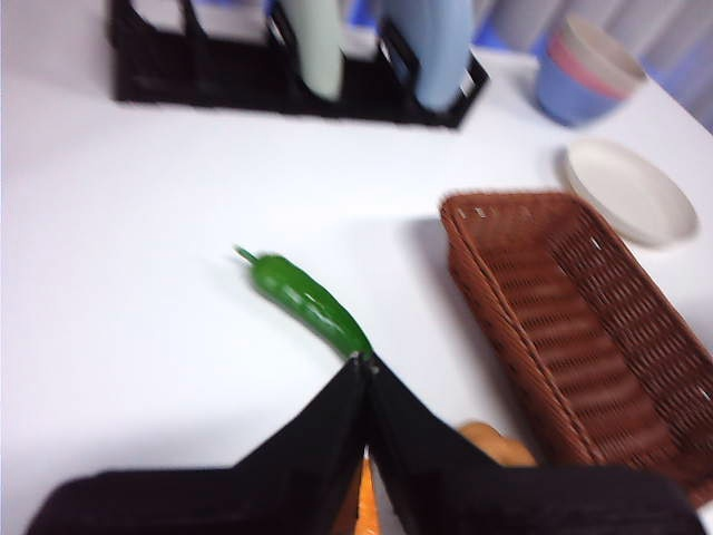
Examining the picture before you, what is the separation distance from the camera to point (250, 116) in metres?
0.528

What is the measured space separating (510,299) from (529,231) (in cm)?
9.0

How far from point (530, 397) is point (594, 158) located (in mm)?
480

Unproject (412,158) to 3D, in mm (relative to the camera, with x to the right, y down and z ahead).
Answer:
(55, -126, 583)

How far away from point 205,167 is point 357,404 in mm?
401

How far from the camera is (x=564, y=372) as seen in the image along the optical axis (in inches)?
16.44

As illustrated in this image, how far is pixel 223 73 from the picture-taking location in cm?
52.6

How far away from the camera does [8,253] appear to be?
345 mm

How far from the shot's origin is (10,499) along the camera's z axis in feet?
0.859

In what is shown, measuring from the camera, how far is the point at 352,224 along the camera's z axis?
0.479 m

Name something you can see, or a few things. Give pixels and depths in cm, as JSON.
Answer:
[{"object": "cucumber", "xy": [310, 304], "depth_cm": 36.9}]

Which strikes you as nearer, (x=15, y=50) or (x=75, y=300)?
(x=75, y=300)

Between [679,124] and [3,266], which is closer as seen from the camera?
[3,266]

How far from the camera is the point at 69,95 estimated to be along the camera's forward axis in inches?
18.01

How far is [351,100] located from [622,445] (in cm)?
43.2

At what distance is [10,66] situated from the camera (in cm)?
45.5

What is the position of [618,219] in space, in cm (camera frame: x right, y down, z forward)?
(30.9, -6.0, 62.0)
